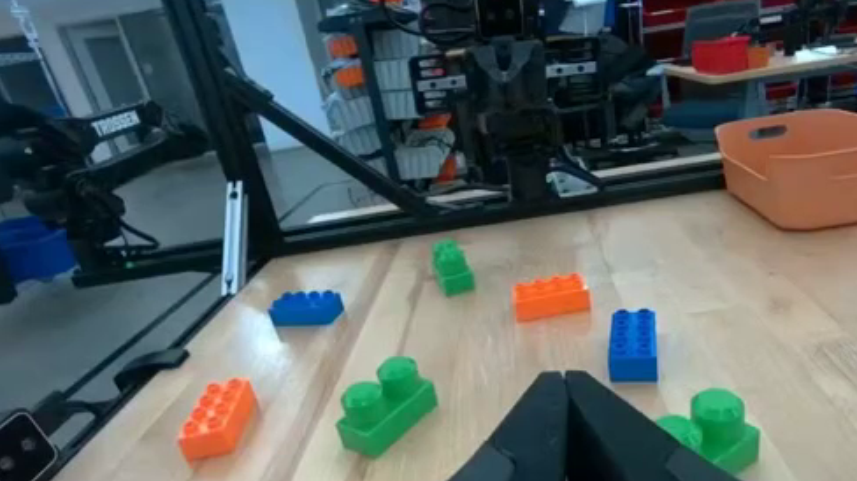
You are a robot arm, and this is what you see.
If you covered the half of the photo that does show the blue studded plastic brick at x=633, y=346, which half would stay visible, left or right?
left

Would the centre of the photo get closer to the blue studded plastic brick at x=633, y=346 if the blue studded plastic brick at x=633, y=346 were nudged slightly rightward?
no

